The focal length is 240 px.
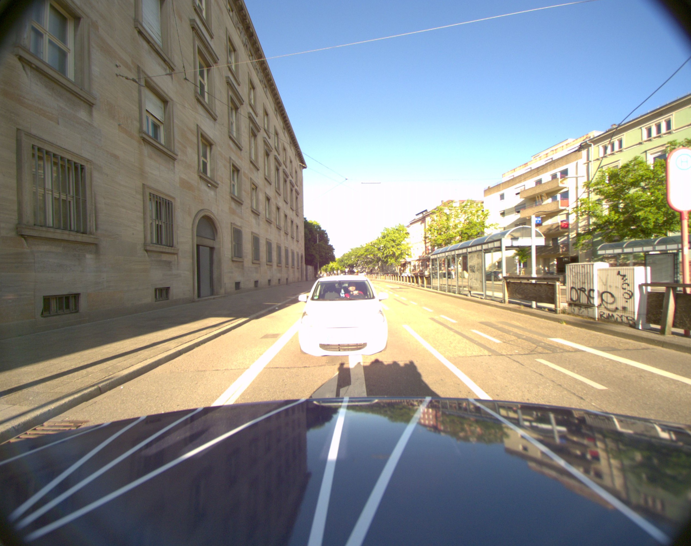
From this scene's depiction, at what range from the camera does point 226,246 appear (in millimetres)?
14873

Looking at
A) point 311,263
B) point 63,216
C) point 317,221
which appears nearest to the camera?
point 63,216

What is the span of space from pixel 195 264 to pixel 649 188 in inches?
1315

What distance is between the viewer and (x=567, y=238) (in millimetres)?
30452

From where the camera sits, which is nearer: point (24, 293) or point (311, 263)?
point (24, 293)

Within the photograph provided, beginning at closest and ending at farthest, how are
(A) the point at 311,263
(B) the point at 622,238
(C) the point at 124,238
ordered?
(C) the point at 124,238 < (B) the point at 622,238 < (A) the point at 311,263

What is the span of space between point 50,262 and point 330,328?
24.7 feet

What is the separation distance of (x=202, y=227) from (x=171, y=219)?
2.63 m

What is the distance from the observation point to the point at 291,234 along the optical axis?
105 ft

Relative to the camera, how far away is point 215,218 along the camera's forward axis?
13.7m

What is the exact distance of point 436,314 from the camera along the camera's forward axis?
29.5 feet

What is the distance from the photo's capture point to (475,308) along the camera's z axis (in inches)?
396

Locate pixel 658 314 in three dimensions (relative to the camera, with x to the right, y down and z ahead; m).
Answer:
(6.30, 0.78, 4.91)

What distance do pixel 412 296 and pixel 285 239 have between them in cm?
1871

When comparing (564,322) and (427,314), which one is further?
(427,314)

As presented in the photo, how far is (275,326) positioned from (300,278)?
98.4 ft

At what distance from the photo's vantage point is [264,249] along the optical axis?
70.7 feet

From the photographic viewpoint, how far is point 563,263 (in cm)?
3450

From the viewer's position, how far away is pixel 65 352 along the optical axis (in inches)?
198

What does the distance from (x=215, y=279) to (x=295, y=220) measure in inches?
876

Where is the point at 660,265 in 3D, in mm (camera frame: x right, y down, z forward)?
(17745, -546, 13743)

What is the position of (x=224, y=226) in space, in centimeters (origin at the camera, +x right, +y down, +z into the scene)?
(-735, -297, 1459)

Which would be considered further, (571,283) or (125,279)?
(125,279)
